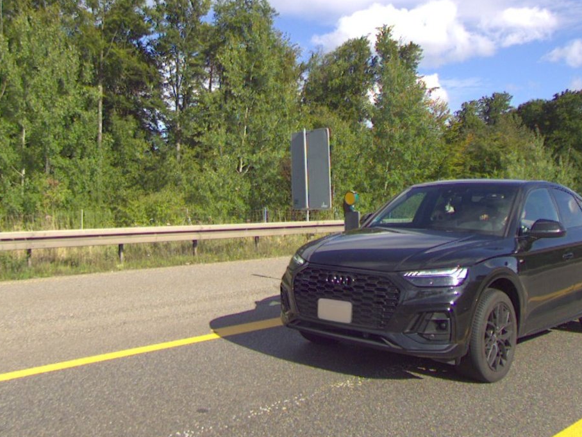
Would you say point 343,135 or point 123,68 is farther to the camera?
point 123,68

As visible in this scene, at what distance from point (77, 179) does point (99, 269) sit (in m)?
13.8

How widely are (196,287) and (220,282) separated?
1.88ft

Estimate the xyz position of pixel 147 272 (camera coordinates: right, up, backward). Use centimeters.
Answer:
(-258, -93, -1121)

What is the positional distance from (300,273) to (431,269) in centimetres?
120

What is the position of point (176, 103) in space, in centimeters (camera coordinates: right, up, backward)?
(-1233, 1191, -6733)

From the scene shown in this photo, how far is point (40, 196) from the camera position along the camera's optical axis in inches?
938

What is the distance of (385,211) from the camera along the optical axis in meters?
7.12

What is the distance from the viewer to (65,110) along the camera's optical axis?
79.5 feet

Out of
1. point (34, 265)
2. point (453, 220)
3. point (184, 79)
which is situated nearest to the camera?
point (453, 220)

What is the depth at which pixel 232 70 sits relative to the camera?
30.7 m

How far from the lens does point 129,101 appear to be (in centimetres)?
7236

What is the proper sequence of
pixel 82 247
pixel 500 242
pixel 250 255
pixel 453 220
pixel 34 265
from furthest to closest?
pixel 250 255, pixel 82 247, pixel 34 265, pixel 453 220, pixel 500 242

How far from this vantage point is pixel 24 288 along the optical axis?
9047 millimetres

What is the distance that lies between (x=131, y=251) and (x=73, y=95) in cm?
1335

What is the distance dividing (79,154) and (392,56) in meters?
21.7

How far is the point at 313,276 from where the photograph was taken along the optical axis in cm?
579

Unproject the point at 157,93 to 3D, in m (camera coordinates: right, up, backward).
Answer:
(-14.41, 12.99, -66.93)

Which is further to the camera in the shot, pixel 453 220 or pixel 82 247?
pixel 82 247

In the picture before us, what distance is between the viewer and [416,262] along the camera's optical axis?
5.24 meters

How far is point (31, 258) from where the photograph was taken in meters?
12.1

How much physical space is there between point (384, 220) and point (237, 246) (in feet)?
27.0

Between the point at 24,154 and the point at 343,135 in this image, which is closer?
the point at 24,154
